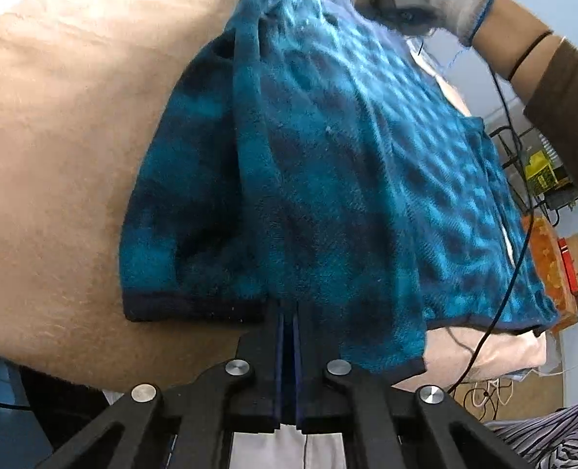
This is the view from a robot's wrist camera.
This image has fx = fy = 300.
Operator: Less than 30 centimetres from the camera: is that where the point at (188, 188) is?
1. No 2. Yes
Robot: 2.
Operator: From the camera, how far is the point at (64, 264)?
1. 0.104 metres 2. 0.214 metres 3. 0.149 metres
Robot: 1.
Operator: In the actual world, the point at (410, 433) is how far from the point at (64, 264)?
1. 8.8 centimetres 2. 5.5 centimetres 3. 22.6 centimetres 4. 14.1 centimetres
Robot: 4.
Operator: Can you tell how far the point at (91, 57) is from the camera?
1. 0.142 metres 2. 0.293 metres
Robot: 1.
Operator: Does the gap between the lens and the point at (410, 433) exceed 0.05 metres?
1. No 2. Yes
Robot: 2.
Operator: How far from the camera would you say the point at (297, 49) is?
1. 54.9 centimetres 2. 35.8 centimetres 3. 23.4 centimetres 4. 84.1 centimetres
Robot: 3.
